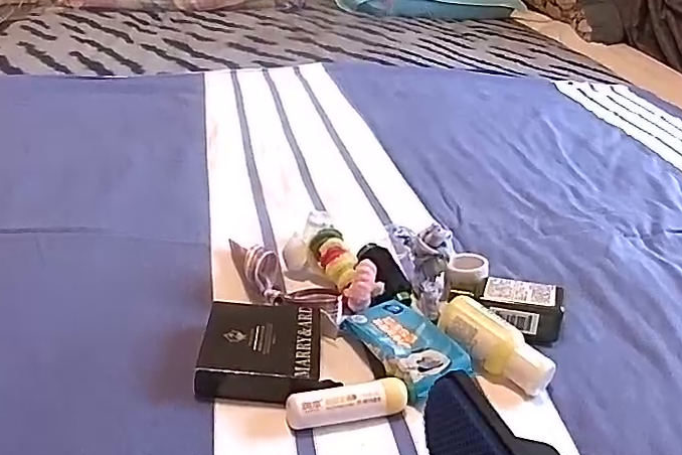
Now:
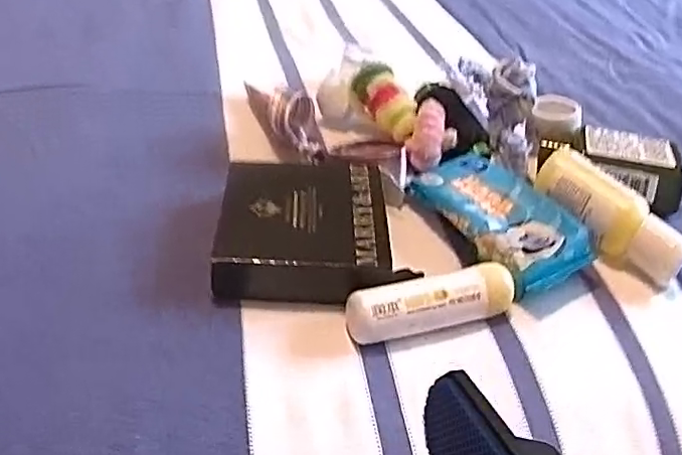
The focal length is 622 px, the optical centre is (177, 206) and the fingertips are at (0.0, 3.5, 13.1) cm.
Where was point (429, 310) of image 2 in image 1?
[342, 408]
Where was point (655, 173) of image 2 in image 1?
[537, 312]
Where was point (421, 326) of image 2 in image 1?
[338, 419]
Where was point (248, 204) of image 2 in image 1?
[224, 333]
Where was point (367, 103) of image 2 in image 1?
[320, 259]
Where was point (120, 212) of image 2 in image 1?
[127, 332]
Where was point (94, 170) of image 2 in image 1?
[107, 299]
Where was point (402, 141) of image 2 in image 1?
[342, 290]
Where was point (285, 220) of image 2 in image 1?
[248, 345]
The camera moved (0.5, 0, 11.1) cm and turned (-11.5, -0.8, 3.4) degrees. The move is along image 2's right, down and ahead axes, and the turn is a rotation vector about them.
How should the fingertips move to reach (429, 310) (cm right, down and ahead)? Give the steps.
Same point in image 1: (342, 408)
Lens distortion: large, but it mostly cancels out here
Corrected for the turn = (342, 408) rotated by (11.5, 0.8, -3.4) degrees = (352, 268)
Parallax in x = 352 - 429 = -77 px
Pixels from centre = 352 - 177 = 175 px
Depth = (focal length · move right - pixels from centre · move ahead) / parallax = (622 · 0.5 - 175 · 11.1) / (-77) = (311 - 1942.5) / (-77) = -1631.5 / (-77) = 21.2 cm
Right of the camera ≈ 9.2 cm
Down from the camera ≈ 3.8 cm
Offset = (right, down, depth) - fingertips = (9.2, 3.8, 21.2) - (0.0, 3.5, 13.1) = (9.2, 0.3, 8.1) cm
Between the fingers? no
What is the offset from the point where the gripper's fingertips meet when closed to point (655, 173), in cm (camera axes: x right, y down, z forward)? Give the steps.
Same point in image 1: (537, 312)
Lens distortion: too large to triangulate
Depth ≈ 23.5 cm
Right of the camera ≈ 23.1 cm
Down from the camera ≈ -1.6 cm
Offset = (right, down, depth) - fingertips = (23.1, -1.6, 23.5) - (0.0, 3.5, 13.1) = (23.1, -5.1, 10.4) cm
Between the fingers? no
